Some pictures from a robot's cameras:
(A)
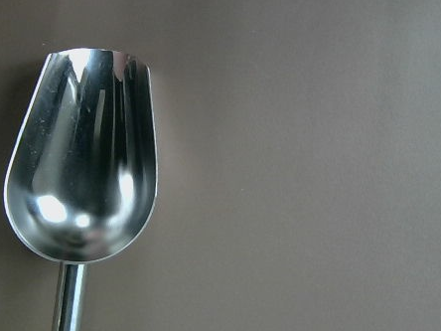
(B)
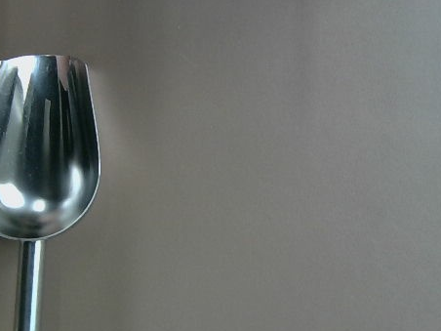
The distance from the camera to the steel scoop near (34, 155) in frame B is 343 millimetres.
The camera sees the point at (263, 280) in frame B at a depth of 377 millimetres.
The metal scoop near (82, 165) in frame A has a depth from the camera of 312 millimetres.
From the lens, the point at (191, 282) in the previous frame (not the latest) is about 343 millimetres away.
